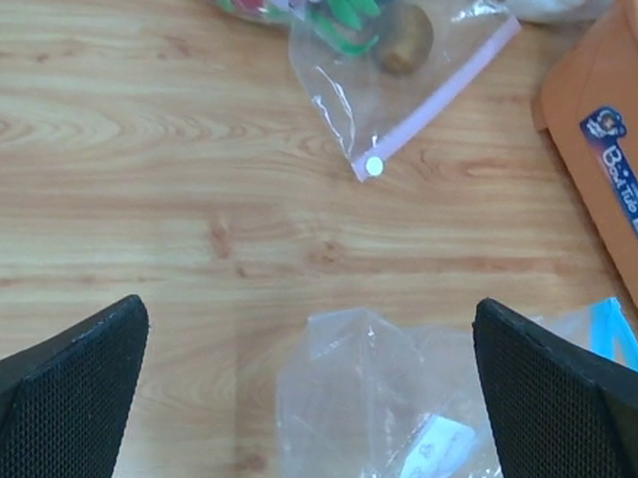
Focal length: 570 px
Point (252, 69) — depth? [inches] roughly 20 inches
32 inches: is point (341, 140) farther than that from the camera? no
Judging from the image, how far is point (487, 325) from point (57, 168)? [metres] roughly 0.39 metres
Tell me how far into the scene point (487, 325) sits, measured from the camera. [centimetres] roughly 14 centimetres
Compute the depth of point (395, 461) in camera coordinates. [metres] roughly 0.35 metres
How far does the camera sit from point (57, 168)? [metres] roughly 0.44 metres
